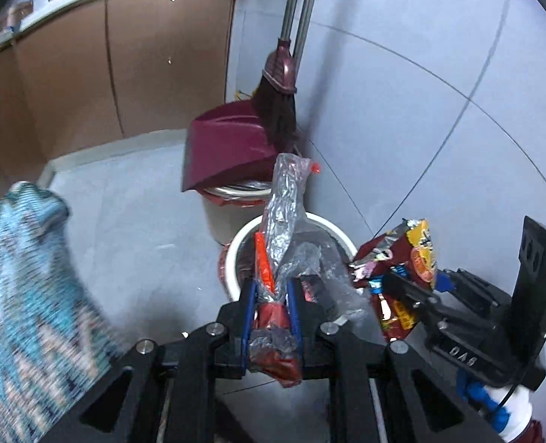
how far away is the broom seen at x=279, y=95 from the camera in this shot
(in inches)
14.1 inches
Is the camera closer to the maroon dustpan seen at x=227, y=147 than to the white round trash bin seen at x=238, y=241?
no
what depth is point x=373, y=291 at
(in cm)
16.3 centimeters
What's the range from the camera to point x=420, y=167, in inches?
11.1 inches
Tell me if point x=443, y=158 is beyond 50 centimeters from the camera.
no
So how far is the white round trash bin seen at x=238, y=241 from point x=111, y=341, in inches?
11.5 inches
